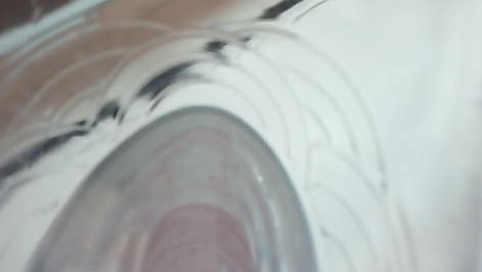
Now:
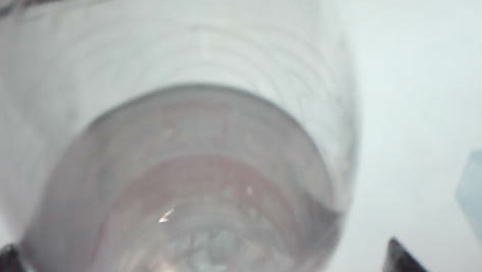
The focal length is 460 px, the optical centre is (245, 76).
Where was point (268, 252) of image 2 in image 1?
out of view
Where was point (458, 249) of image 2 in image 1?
out of view
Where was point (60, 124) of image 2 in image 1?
out of view
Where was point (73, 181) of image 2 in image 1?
out of view
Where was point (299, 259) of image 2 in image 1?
out of view
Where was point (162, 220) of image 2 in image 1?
out of view
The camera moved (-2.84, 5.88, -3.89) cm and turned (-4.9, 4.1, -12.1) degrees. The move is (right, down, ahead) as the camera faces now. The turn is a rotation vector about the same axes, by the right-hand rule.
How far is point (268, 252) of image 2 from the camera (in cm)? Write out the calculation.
Same point in image 1: out of view, so can't triangulate
Estimated depth ≈ 22.0 cm
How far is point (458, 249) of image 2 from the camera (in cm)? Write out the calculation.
Same point in image 1: out of view, so can't triangulate
Estimated depth ≈ 22.7 cm
